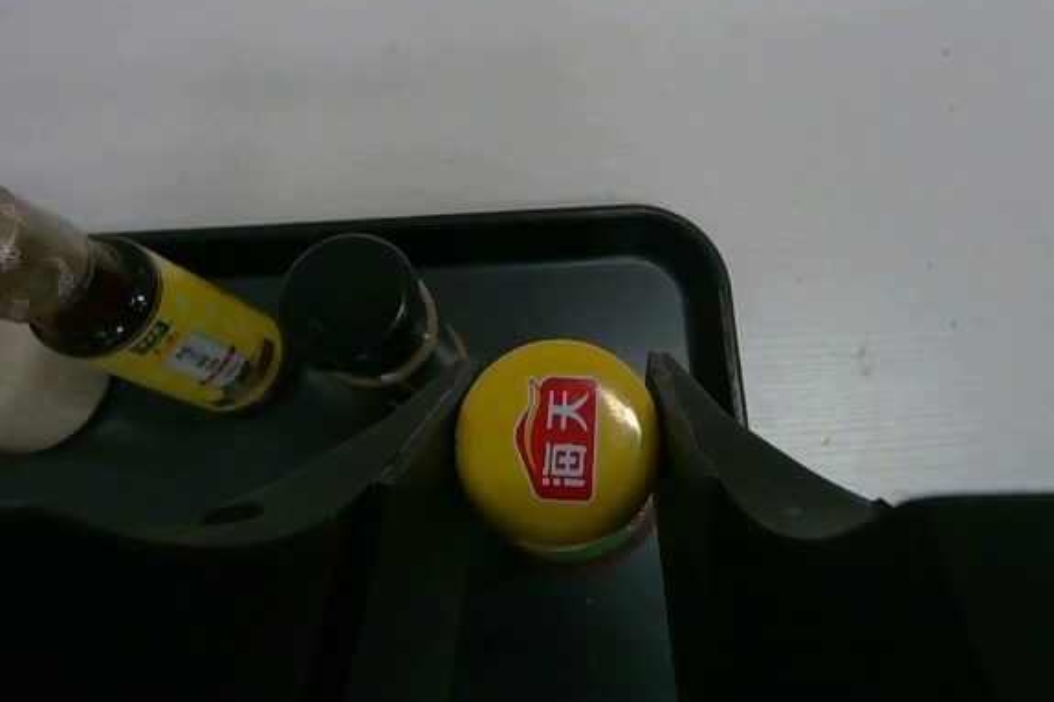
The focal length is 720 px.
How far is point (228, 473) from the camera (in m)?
0.293
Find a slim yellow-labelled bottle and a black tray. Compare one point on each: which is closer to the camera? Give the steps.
Slim yellow-labelled bottle: at (112, 305), depth ≈ 19.8 cm
Black tray: at (629, 281), depth ≈ 32.0 cm
Comparison: 19.8 < 32.0
Closer to the camera: slim yellow-labelled bottle
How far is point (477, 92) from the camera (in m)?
0.350
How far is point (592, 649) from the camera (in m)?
0.274
